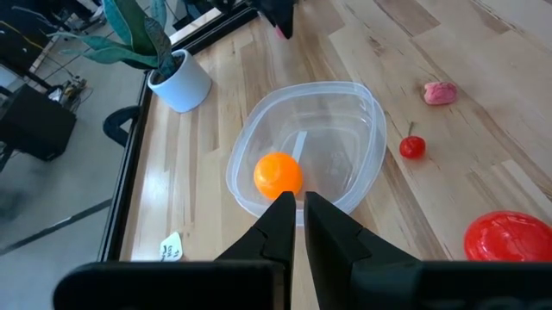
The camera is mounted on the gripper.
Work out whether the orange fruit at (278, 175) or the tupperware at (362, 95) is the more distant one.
tupperware
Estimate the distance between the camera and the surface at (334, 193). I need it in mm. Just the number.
297
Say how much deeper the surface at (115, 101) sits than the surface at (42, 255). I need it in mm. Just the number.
957
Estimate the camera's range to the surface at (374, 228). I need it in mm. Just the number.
259
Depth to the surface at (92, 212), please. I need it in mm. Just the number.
2112
